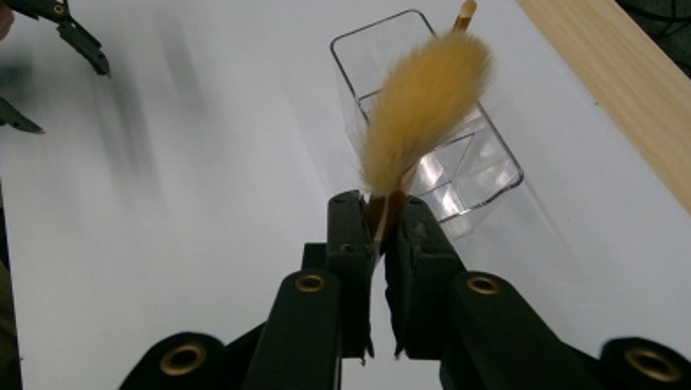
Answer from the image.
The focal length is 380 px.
Q1. Given the spot at x=421, y=115 and the spot at x=595, y=266, return the one farther from the camera.
A1. spot at x=595, y=266

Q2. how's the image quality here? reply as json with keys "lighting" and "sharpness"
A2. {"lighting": "fairly dim and uneven, with soft shadows on the white surface", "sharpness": "a bit soft and grainy, but the main things are still clear"}

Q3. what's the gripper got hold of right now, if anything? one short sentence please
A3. it's holding a brown stick-like item with a fluffy yellowish tuft, which looks like a soft brush.

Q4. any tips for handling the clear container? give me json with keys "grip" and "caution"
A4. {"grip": "hold it gently by a side wall or rim", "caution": "it's see-through, so its edges can be hard to spot, and squeezing too hard might crack it"}

